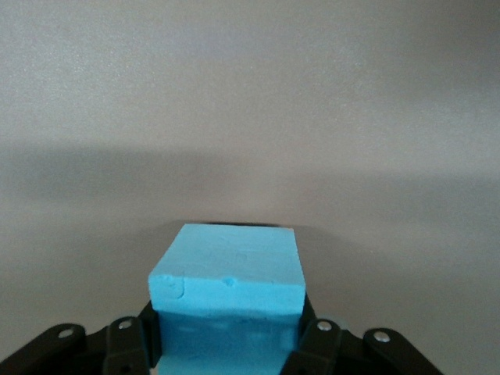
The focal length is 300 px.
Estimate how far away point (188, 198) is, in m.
0.185
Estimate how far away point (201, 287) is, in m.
0.111
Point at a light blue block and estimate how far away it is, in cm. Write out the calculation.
Location: (228, 284)
Opposite edges: (151, 299), (304, 299)
Span in pixels = 304 - 151 = 153 px
Real span ≈ 5.8 cm
Distance = focal length · real span / span in pixels = 300 · 5.8 / 153 = 11.4 cm
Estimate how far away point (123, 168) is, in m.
0.181
